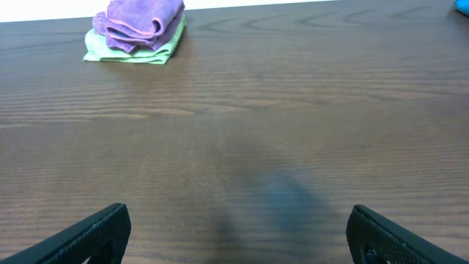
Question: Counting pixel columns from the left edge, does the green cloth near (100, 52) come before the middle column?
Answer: Yes.

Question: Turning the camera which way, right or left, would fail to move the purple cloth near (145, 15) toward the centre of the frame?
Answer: Right.

